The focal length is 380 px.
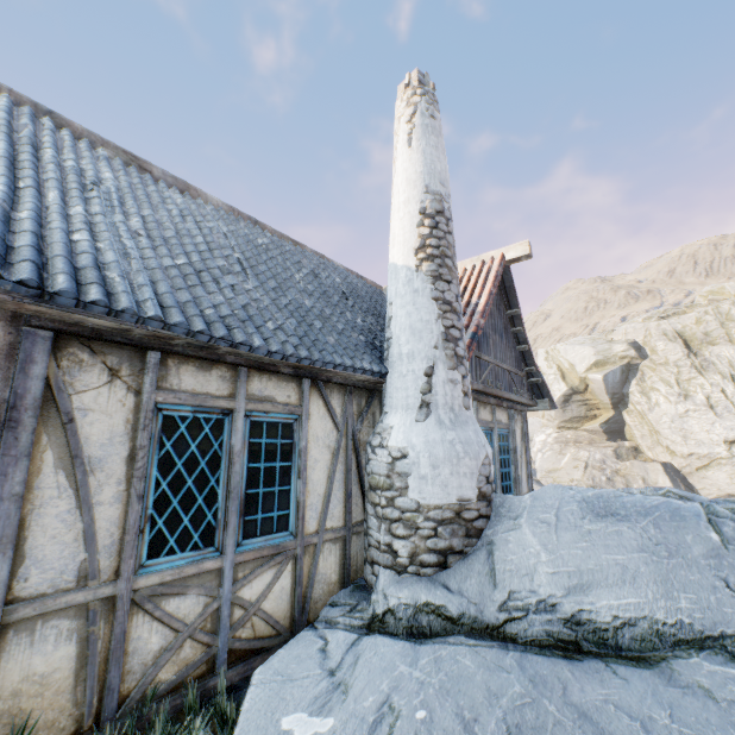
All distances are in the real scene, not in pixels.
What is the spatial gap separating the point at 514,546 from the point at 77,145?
6920 mm

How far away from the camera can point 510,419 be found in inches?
315

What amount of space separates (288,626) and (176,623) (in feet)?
4.15

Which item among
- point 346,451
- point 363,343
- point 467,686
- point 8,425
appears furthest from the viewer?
point 363,343

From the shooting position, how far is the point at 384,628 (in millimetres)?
3841

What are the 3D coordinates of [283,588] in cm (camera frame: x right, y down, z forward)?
(-88, 230, 400)

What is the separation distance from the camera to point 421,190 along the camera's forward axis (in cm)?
551

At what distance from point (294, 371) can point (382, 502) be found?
1856 millimetres

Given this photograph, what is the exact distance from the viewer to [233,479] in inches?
145

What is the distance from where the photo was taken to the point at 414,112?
589 centimetres

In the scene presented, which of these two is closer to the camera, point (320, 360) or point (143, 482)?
point (143, 482)

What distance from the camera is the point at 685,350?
95.4 feet

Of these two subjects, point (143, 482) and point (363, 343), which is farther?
point (363, 343)

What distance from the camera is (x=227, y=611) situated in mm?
3468

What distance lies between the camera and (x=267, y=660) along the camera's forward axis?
335 centimetres

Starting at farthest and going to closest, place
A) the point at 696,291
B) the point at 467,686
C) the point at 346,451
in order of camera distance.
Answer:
1. the point at 696,291
2. the point at 346,451
3. the point at 467,686

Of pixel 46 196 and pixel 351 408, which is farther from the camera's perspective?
pixel 351 408

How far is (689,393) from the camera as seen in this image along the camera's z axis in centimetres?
2775

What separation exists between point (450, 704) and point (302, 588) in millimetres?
2035

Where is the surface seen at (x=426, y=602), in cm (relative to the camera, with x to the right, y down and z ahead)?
(59, 235, 382)

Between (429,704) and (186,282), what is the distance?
3926mm

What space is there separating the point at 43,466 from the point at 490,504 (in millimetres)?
4271

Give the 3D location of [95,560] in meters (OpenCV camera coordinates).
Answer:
(-1.97, 1.40, 2.78)
